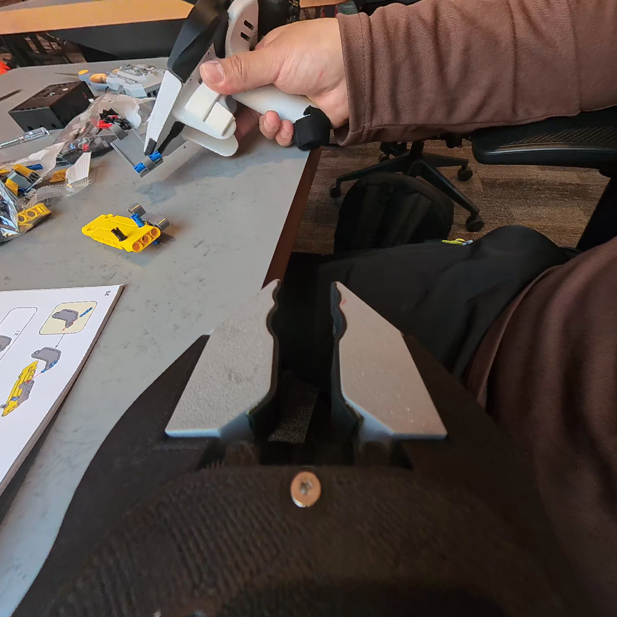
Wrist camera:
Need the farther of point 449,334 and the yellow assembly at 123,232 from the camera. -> Point 449,334 sits farther back.
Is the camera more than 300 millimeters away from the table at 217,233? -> no
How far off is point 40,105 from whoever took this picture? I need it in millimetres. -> 336 millimeters or so.
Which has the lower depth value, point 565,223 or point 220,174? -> Point 220,174, by the look of it.
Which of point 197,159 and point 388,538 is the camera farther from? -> I'd go with point 197,159.
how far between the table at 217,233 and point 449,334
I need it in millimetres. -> My estimate is 210 millimeters.
